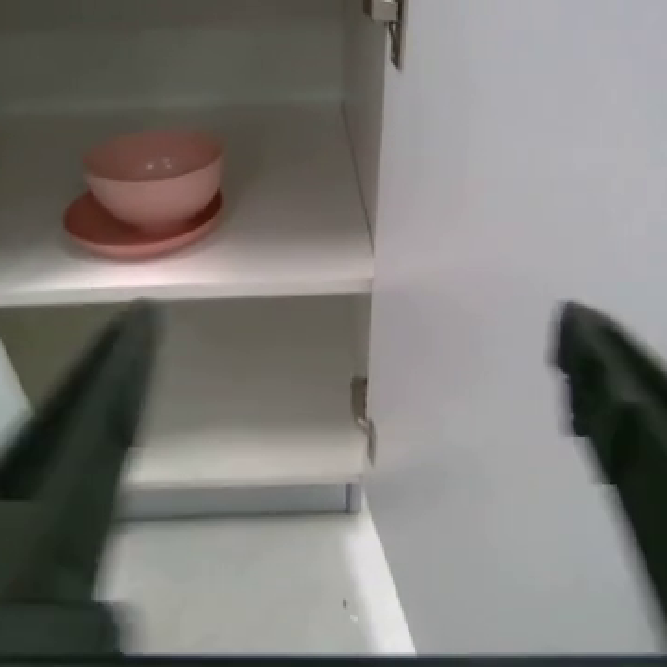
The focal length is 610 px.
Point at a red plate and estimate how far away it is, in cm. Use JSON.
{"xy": [104, 234], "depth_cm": 59.3}
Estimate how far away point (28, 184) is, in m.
0.704
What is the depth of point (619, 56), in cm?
21.3
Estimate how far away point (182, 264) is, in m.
0.580
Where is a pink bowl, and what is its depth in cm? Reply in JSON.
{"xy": [154, 201], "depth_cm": 57.1}
